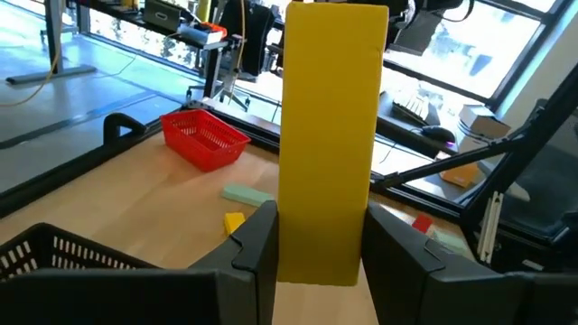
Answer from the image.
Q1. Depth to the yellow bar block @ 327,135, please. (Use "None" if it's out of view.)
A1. about 0.3 feet

